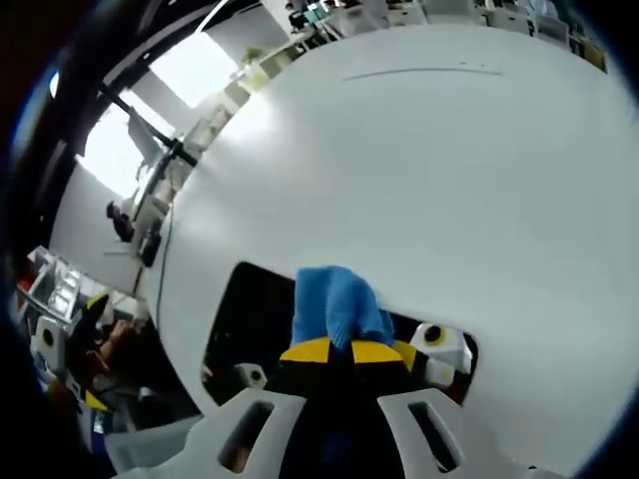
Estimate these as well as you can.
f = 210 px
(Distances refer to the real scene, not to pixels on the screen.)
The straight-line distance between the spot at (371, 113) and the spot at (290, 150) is 5 inches.
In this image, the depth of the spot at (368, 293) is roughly 5 inches.
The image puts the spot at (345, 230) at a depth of 7 inches.
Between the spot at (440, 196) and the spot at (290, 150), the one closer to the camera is the spot at (440, 196).
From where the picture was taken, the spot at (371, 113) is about 9 inches away.
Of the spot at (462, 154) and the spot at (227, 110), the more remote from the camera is the spot at (227, 110).
